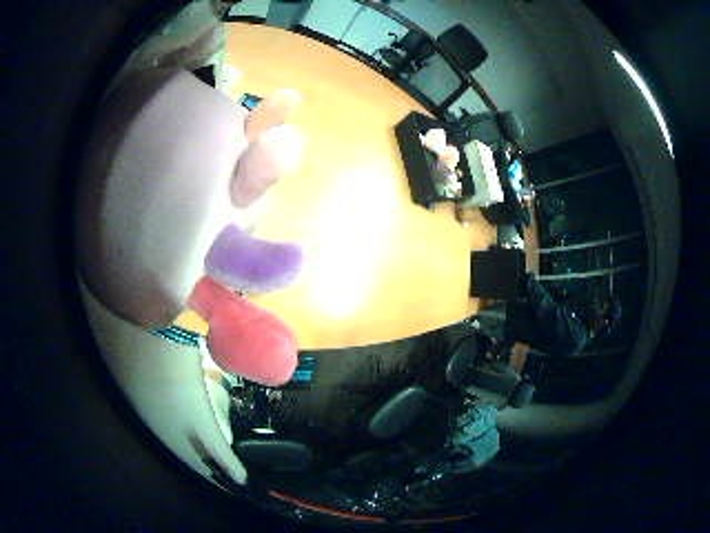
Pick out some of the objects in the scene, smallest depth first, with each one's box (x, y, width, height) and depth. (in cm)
1. black box: [395, 111, 80, 98], 65.0 cm
2. white box: [462, 140, 42, 67], 73.1 cm
3. black box: [470, 247, 56, 53], 75.7 cm

